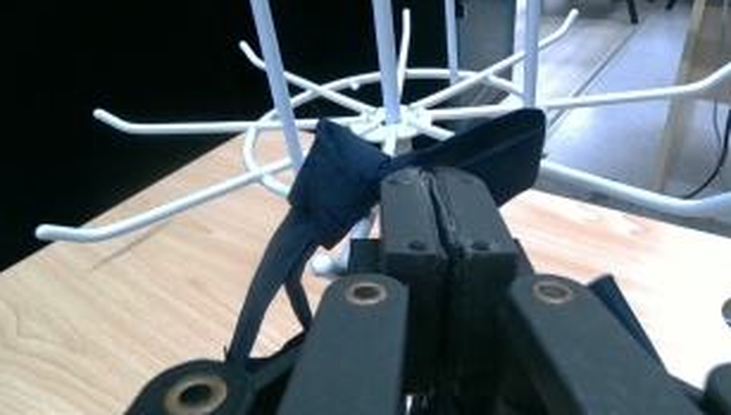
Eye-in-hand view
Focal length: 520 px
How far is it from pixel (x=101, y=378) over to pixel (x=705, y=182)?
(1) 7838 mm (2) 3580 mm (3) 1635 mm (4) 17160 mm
(3) 1635 mm
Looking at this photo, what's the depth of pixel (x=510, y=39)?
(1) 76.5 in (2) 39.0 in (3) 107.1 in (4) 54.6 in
(1) 76.5 in
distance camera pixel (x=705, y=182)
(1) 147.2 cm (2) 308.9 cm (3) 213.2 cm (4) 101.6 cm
(1) 147.2 cm
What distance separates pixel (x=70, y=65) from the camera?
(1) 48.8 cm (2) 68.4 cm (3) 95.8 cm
(3) 95.8 cm
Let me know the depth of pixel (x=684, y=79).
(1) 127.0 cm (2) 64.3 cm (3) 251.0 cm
(1) 127.0 cm
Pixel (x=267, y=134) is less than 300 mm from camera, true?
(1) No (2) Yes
(1) No
